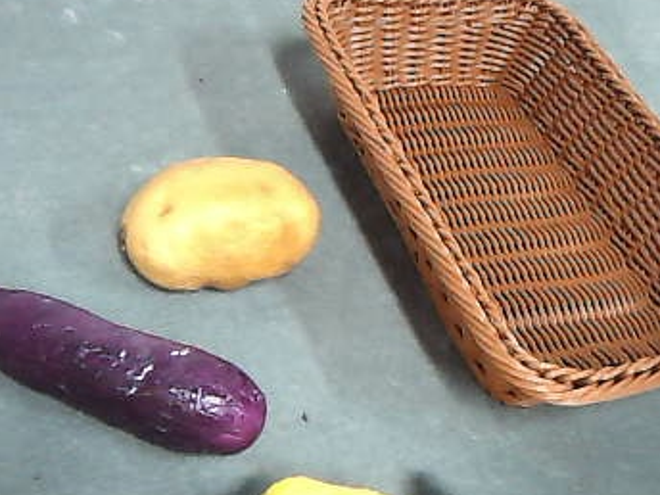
Operator: Could you figure out which of the spot at (66,294) and the spot at (213,119) is farther away?
Robot: the spot at (213,119)
Operator: Compute the depth of the spot at (106,369) in camera coordinates. Say it as you would aloud.
Robot: thirty-four centimetres
Operator: Next: the spot at (636,45) or the spot at (68,357), which is closer to the camera?
Robot: the spot at (68,357)
Operator: Which has the larger distance to the camera, the spot at (169,494) or the spot at (657,18)?
Robot: the spot at (657,18)
Operator: Checking: how far is the spot at (213,119) from the spot at (169,494)? Say it as you would aloud.
Robot: twenty-five centimetres
